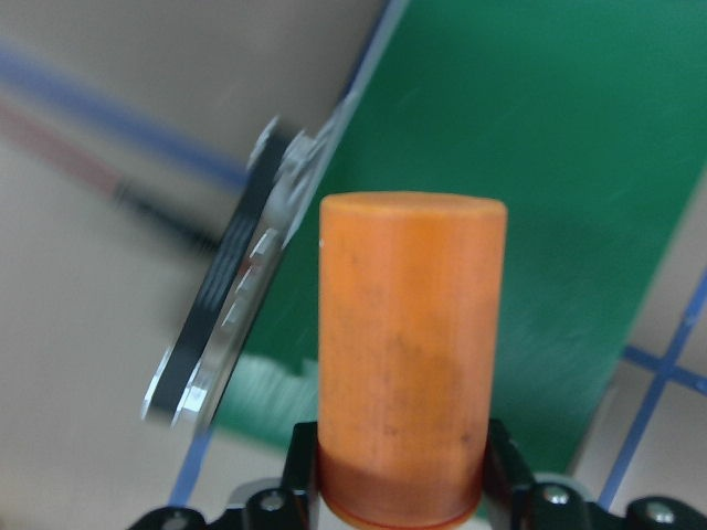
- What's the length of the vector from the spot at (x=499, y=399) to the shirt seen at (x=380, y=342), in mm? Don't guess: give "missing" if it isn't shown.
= missing
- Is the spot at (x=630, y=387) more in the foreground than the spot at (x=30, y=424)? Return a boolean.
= False
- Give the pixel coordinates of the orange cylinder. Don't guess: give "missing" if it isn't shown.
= (x=409, y=353)
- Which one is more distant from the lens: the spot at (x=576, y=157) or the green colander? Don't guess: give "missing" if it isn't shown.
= missing
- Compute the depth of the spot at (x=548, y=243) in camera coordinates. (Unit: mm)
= 214
